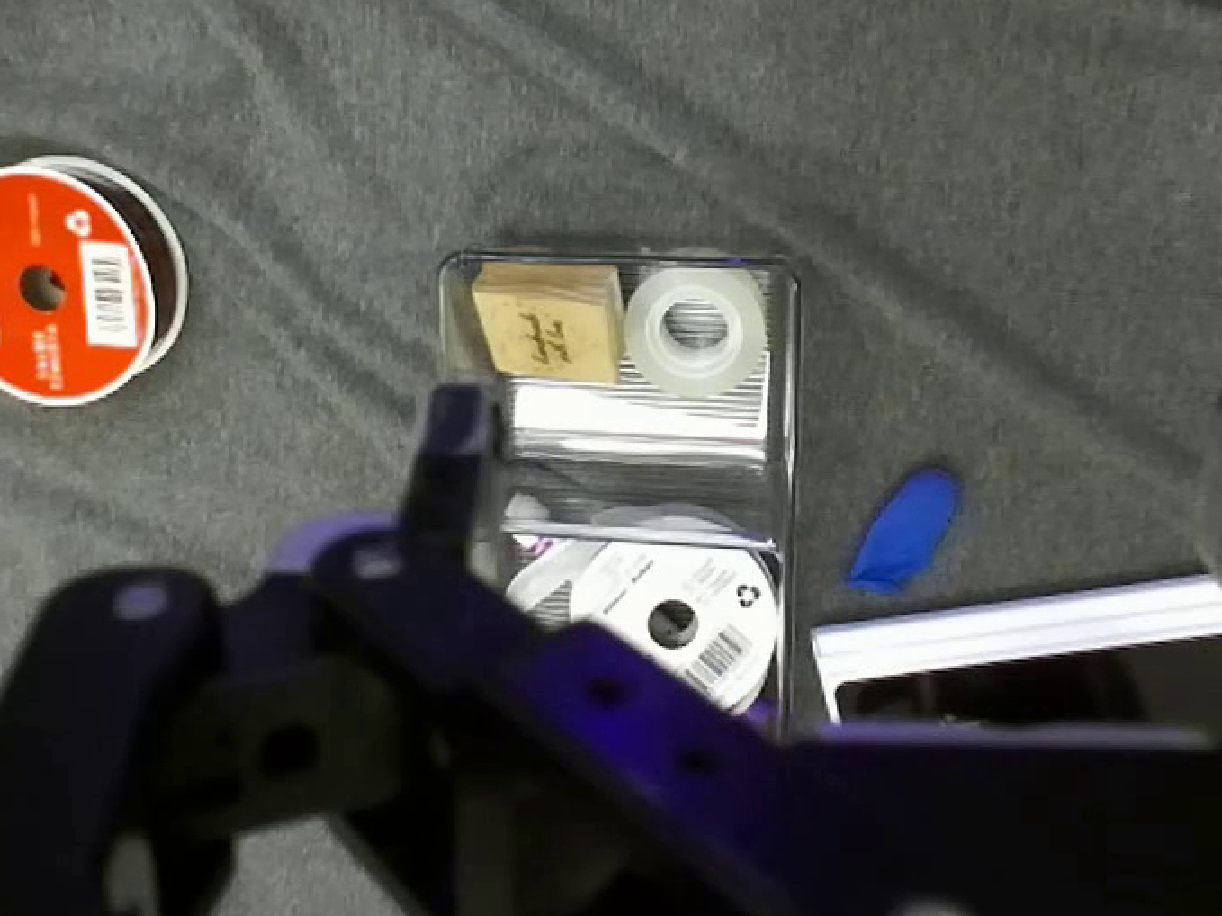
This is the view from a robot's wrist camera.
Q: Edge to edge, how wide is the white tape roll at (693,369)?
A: About 5.3cm.
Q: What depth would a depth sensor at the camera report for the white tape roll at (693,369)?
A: About 51.1cm.
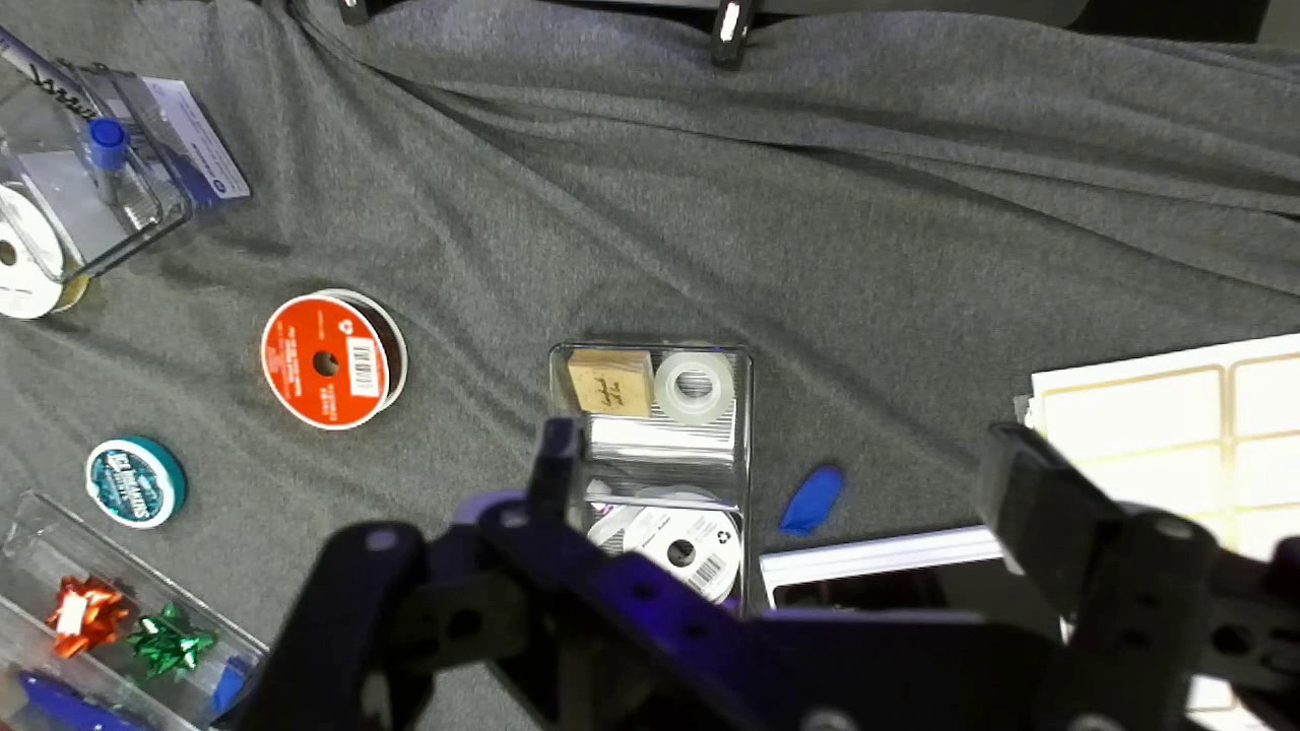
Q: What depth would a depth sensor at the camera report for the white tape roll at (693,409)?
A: About 51.1cm.
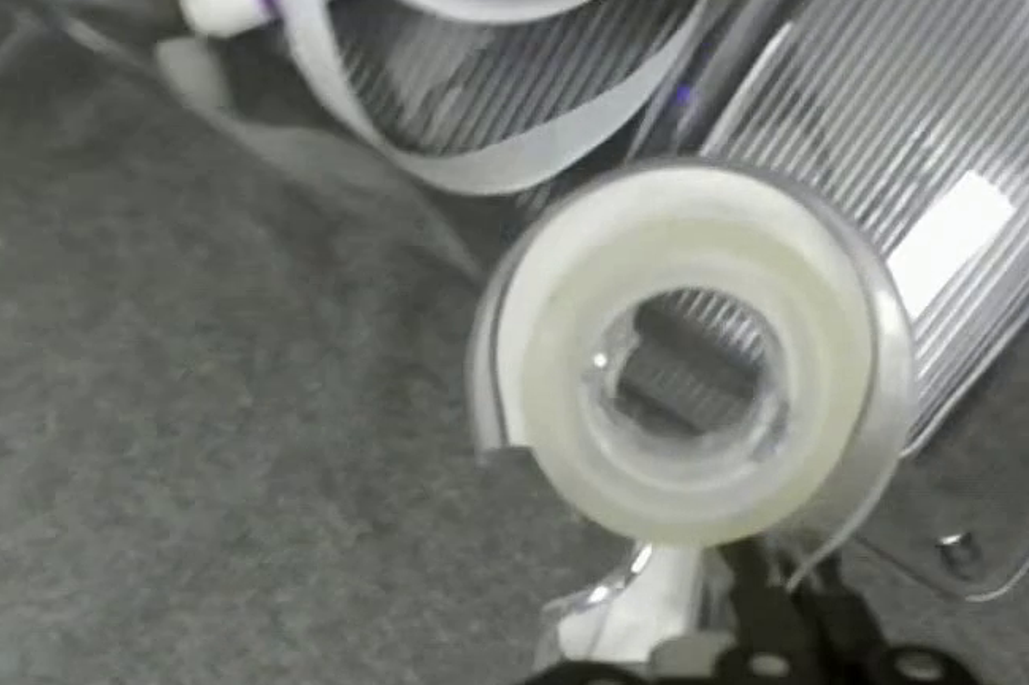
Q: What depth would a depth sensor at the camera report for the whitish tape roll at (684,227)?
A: About 15.8cm.
